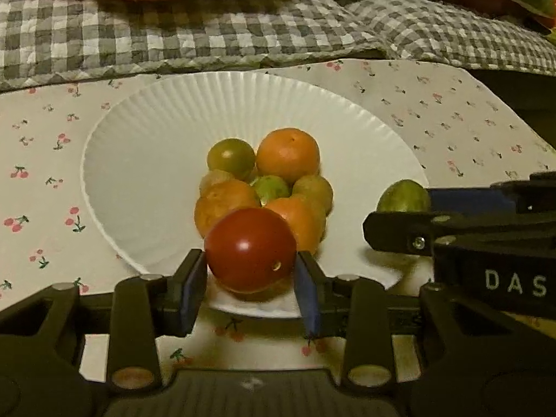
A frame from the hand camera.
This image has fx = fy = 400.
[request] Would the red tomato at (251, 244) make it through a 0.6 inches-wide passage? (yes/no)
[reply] no
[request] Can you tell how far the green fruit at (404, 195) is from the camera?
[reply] 7 inches
